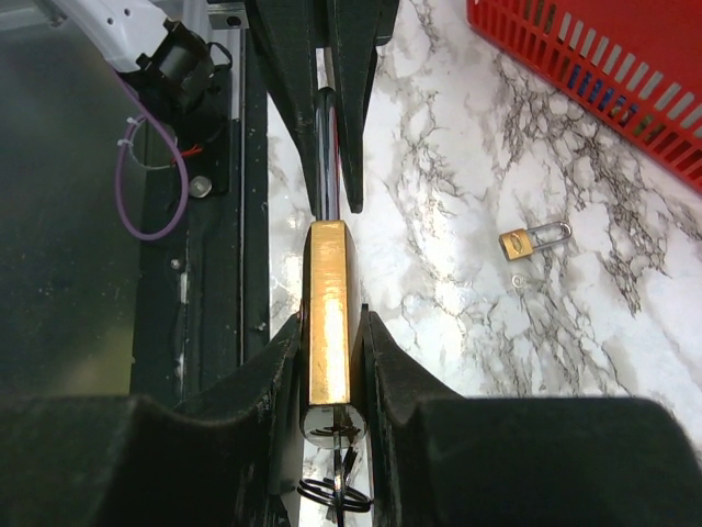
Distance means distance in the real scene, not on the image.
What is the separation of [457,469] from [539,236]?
1.554 feet

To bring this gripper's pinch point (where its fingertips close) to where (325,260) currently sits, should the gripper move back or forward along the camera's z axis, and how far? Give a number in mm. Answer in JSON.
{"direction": "back", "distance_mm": 48}

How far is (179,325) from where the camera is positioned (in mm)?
489

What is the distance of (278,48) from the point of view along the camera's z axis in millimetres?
140

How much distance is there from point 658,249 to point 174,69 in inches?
21.06

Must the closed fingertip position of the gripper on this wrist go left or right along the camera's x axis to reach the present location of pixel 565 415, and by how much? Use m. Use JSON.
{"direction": "right", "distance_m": 0.022}

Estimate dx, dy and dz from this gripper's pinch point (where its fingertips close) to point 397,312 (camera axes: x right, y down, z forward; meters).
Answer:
(0.053, 0.030, 0.313)

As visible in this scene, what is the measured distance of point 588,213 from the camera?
1.531ft

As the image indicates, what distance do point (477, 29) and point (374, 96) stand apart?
0.16 m

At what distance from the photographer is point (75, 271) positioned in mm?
531

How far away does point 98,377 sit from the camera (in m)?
0.48

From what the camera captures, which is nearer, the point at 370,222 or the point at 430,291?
the point at 430,291

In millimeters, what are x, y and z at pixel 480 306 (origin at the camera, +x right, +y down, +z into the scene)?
(133, 43, 452)

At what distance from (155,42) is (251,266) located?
0.25m

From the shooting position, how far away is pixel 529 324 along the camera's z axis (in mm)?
440

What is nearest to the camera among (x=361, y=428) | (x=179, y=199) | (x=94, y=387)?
(x=361, y=428)

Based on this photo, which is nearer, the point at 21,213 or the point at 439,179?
the point at 439,179

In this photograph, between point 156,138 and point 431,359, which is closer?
point 431,359

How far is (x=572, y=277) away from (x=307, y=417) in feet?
1.41

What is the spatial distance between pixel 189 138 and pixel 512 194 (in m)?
0.40

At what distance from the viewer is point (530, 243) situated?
45.6 cm

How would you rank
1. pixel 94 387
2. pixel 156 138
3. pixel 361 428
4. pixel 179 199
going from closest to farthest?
1. pixel 361 428
2. pixel 94 387
3. pixel 179 199
4. pixel 156 138

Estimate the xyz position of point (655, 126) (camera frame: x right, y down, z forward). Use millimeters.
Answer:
(307, -142, 434)

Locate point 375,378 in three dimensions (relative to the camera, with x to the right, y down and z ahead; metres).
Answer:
(0.005, 0.025, 0.095)

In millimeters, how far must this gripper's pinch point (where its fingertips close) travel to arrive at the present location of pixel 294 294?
341

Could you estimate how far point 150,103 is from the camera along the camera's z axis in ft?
1.53

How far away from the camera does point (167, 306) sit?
1.634 ft
